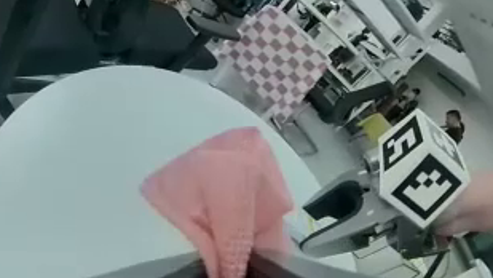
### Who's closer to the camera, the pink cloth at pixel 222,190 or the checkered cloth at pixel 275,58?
The pink cloth.

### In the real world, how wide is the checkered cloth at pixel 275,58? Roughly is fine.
Roughly 70 cm.

